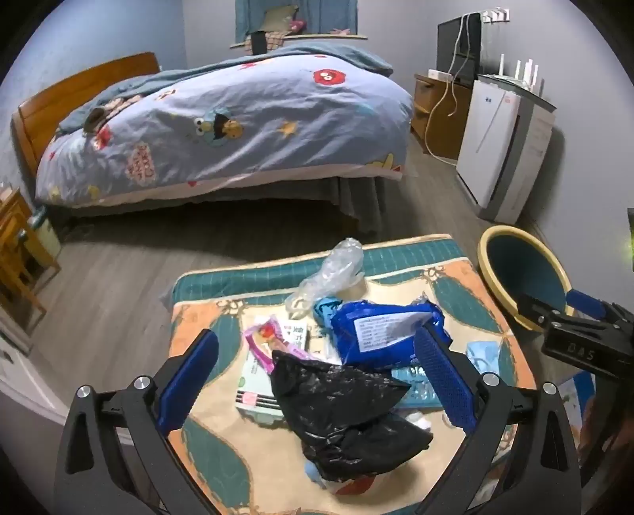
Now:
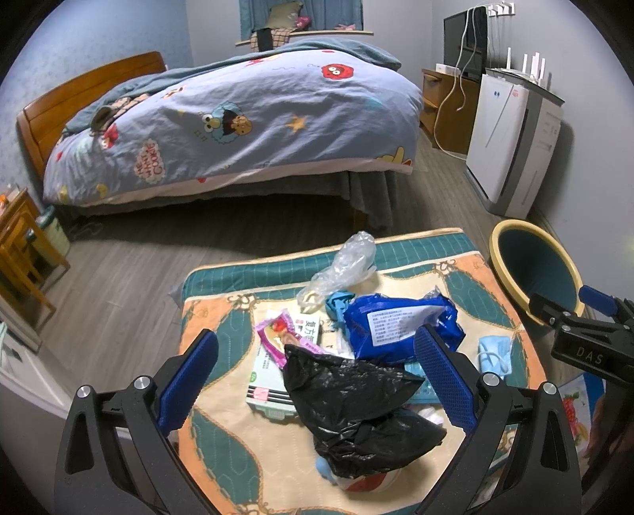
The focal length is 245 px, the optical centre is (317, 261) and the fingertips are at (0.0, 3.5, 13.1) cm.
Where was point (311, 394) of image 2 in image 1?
[298, 399]
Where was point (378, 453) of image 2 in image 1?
[365, 457]
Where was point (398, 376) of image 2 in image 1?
[385, 382]
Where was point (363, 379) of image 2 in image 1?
[351, 385]
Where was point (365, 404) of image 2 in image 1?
[352, 410]
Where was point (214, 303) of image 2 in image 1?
[204, 308]
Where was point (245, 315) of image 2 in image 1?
[233, 320]
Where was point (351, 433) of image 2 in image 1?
[338, 438]
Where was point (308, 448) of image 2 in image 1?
[297, 453]
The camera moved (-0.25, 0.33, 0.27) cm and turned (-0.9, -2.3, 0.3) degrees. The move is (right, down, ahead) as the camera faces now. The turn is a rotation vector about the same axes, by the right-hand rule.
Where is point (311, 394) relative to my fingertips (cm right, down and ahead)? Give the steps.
Match in image 1: (298, 399)
Lens distortion: too large to triangulate
Estimated depth ≈ 17.3 cm
Right of the camera ≈ -0.5 cm
Down from the camera ≈ 10.5 cm
Offset = (right, down, depth) - fingertips = (-0.5, 10.5, 17.3) - (0.0, 3.5, 13.1) = (-0.5, 7.0, 4.2) cm
Is that point where the fingertips would close? no
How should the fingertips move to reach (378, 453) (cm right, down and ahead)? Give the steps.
Match in image 1: (365, 457)
Lens distortion: too large to triangulate
Estimated depth ≈ 11.9 cm
Right of the camera ≈ 4.0 cm
Down from the camera ≈ 12.4 cm
Offset = (right, down, depth) - fingertips = (4.0, 12.4, 11.9) - (0.0, 3.5, 13.1) = (4.0, 8.9, -1.2) cm
Is that point where the fingertips would close? no
